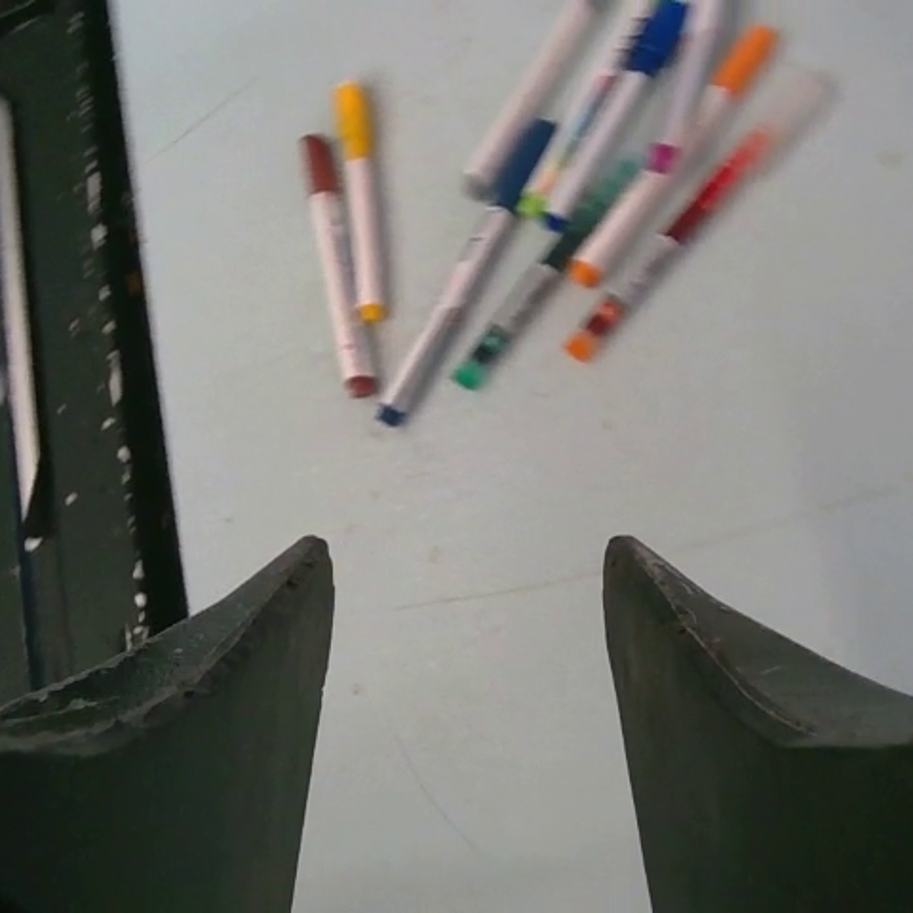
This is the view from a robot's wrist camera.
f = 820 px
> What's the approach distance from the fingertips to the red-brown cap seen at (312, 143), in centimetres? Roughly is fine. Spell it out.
Twenty-six centimetres.
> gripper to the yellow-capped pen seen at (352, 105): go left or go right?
Left.
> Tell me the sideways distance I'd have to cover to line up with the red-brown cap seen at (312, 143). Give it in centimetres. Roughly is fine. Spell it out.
Left: seven centimetres.
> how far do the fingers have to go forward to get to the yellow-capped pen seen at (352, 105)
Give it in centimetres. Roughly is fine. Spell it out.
Twenty-six centimetres.
